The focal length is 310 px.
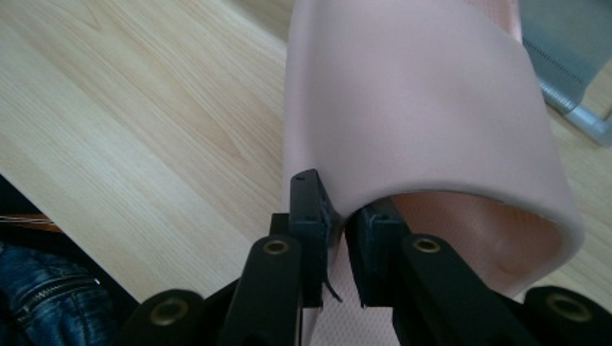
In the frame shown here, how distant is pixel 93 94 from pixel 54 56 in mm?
42

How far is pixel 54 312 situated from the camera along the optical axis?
0.244 meters

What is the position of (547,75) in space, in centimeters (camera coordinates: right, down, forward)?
(17.0, -6.8, 21.8)

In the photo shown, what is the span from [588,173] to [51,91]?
38.6 cm

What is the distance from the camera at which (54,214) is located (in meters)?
0.221

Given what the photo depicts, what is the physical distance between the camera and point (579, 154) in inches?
8.50

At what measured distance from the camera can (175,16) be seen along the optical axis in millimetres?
231

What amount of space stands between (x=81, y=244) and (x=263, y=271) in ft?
0.716

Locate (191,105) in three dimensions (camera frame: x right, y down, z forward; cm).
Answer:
(-8.2, -4.8, 22.5)

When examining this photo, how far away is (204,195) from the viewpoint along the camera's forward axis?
0.219 metres

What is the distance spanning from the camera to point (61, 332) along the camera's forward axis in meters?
0.243

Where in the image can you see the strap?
(419, 114)

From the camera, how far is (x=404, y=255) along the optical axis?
0.215ft

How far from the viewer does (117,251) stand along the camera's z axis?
0.217m

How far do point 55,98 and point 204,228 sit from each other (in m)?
0.147
